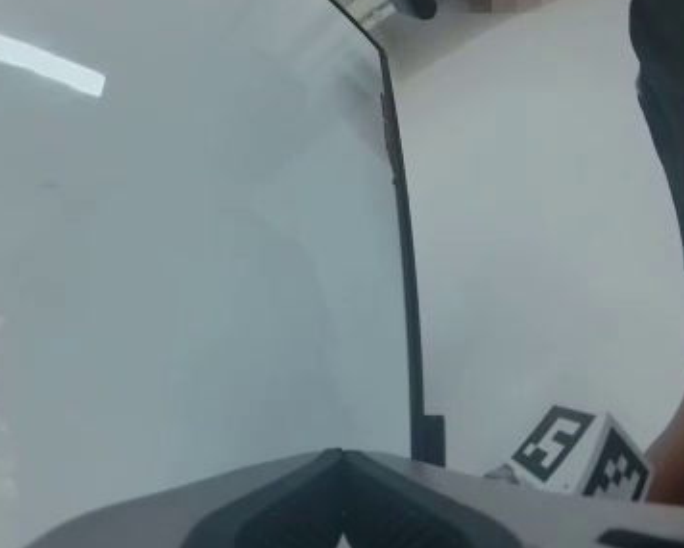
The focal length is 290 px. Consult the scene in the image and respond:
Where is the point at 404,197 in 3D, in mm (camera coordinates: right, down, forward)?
(72, -90, 329)

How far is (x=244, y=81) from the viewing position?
0.672 feet

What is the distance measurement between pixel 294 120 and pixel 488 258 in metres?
0.715

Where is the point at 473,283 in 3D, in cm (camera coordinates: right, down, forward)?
(37.4, 2.2, 78.2)

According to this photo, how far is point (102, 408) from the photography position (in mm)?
92

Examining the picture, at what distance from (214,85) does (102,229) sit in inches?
5.29

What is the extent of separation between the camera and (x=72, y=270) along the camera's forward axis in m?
0.098

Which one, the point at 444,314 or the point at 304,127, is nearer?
the point at 304,127

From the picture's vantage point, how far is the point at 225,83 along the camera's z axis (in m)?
0.189

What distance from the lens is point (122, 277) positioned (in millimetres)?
113

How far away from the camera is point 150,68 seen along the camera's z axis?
0.147m

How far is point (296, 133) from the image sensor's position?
0.233m

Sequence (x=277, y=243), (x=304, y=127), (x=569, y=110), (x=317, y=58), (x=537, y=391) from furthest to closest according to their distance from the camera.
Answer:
(x=569, y=110) > (x=537, y=391) > (x=317, y=58) > (x=304, y=127) > (x=277, y=243)

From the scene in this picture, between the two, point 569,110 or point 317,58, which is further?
point 569,110

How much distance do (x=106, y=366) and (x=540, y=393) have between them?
77.8 centimetres

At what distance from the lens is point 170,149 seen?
0.147 metres

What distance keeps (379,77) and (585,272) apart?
640 millimetres

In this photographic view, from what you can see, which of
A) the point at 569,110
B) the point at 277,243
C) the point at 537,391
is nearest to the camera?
the point at 277,243

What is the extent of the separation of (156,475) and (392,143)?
394mm

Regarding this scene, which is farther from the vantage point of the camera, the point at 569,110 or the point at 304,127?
the point at 569,110

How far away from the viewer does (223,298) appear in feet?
0.489

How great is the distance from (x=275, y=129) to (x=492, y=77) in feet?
3.947

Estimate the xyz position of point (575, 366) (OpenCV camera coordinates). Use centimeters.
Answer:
(54.1, 20.0, 54.0)
